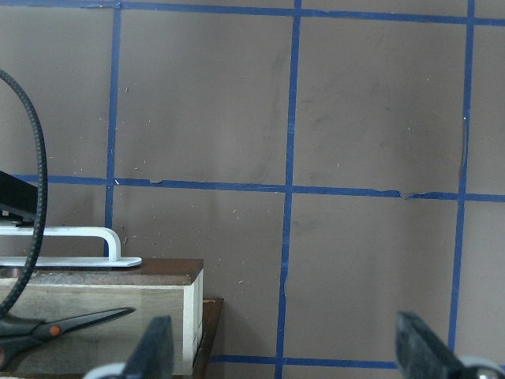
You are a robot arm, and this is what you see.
Lining the jaws up with the scissors near column 21, row 335 requires a translation of 8.3 inches left and 3.2 inches down.
The approach-axis offset between the TCP and the scissors near column 21, row 335 is 5.6 inches.
